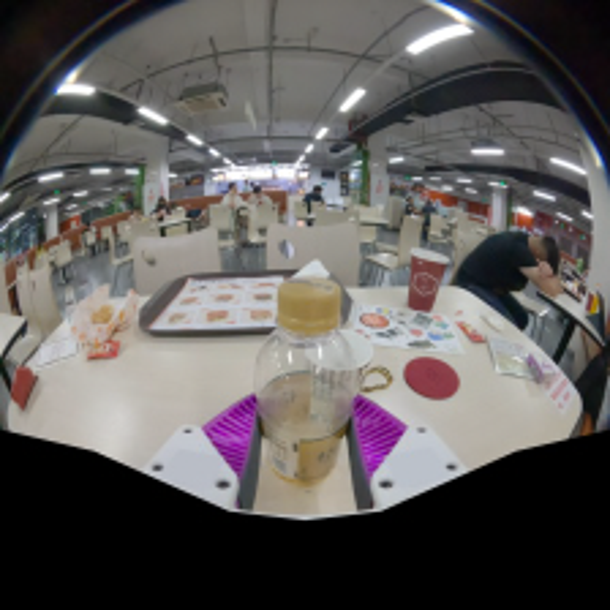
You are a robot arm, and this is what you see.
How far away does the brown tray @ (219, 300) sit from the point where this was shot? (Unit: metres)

0.499 metres.

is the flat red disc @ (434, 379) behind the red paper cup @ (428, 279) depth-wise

No.

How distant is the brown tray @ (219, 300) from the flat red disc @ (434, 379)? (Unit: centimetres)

44.3 centimetres.

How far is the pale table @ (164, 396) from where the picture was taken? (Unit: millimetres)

254 millimetres.

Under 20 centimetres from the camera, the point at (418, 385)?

No.

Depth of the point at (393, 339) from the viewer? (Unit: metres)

0.395 metres.

